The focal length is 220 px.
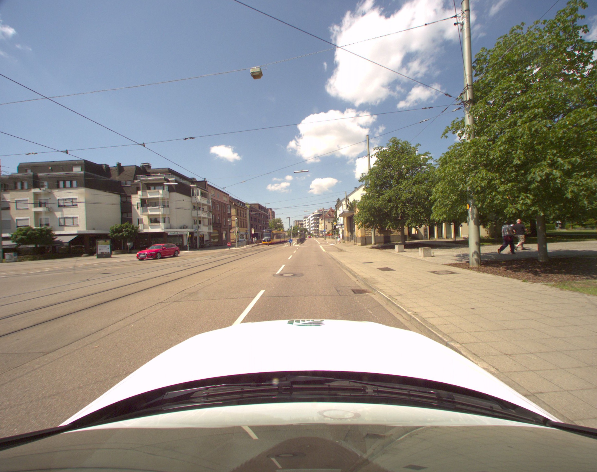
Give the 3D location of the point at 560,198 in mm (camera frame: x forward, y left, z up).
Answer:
(6280, -7256, 1006)

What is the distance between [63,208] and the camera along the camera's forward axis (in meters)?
33.1

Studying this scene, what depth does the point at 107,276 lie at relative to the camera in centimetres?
1127

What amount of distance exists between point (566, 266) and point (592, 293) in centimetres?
414

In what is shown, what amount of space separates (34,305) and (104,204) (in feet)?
130

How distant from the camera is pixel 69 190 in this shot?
3309 cm

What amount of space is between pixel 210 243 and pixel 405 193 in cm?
4372

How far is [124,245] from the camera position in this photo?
1541 inches

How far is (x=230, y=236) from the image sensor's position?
70753 millimetres

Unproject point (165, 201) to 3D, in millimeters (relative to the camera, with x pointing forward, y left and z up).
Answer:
(38589, 23737, 5693)

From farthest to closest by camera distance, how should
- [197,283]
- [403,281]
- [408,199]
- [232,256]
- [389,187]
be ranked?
1. [232,256]
2. [389,187]
3. [408,199]
4. [197,283]
5. [403,281]

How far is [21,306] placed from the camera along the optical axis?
6.13m

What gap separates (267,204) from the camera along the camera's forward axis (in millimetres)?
26906

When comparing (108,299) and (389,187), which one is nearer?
(108,299)

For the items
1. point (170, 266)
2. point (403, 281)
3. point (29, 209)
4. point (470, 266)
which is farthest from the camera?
point (29, 209)

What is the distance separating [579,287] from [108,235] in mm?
44747

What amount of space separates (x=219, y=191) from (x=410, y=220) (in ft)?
171

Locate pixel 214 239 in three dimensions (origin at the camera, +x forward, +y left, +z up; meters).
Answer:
(53.47, 21.23, -1.02)

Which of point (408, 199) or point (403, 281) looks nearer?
point (403, 281)

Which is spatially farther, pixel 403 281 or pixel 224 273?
pixel 224 273

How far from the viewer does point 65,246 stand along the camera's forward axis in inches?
1183

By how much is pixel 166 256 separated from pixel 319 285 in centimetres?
2154

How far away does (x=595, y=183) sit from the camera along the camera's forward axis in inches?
200
